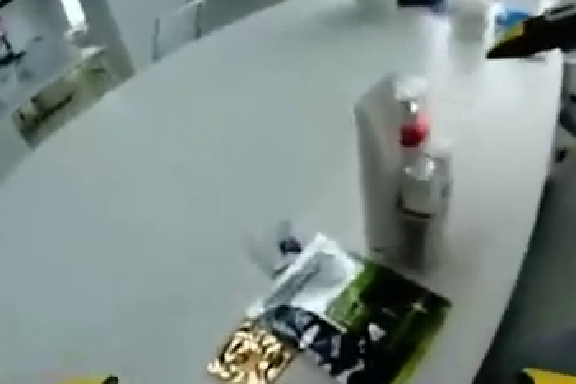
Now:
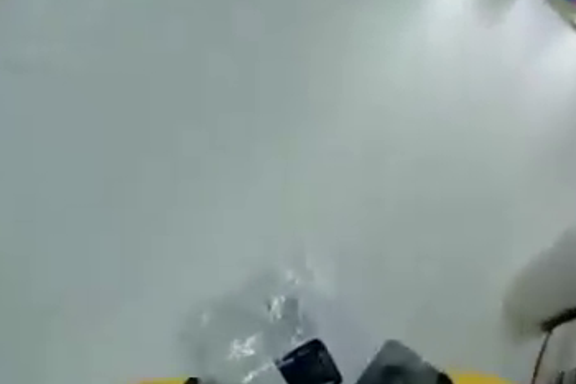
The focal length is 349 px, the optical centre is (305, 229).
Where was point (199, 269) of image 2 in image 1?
[253, 223]
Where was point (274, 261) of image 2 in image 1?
[280, 217]
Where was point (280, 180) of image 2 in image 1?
[285, 192]
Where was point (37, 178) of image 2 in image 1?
[182, 204]
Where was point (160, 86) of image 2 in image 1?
[235, 163]
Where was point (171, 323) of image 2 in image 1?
[242, 240]
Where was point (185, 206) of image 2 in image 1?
[248, 205]
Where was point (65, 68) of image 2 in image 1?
[184, 159]
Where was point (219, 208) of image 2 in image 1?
[261, 204]
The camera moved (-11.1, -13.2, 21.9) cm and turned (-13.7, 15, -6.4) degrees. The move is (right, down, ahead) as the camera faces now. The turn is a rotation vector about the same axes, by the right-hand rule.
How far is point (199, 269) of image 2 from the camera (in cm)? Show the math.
Same point in image 1: (253, 223)
Lens distortion: small
With the camera's turn undone = (253, 223) rotated by (13.7, -15, 6.4) degrees = (155, 121)
Disparity in y = 121 - 269 = -148 px
Pixels from centre = 121 - 229 = -108 px
Depth = (focal length * move down - pixels from centre * move ahead) / disparity = (349 * (-13.2) - (-108) * 21.9) / (-148) = (-4606.8 - (-2365.2)) / (-148) = -2241.6 / (-148) = 15.1 cm
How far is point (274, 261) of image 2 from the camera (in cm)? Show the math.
Same point in image 1: (280, 217)
Lens distortion: small
With the camera's turn undone = (280, 217) rotated by (13.7, -15, 6.4) degrees = (188, 119)
Disparity in y = 119 - 261 = -142 px
Pixels from centre = 119 - 229 = -110 px
Depth = (focal length * move down - pixels from centre * move ahead) / disparity = (349 * (-13.2) - (-110) * 21.9) / (-142) = (-4606.8 - (-2409)) / (-142) = -2197.8 / (-142) = 15.5 cm
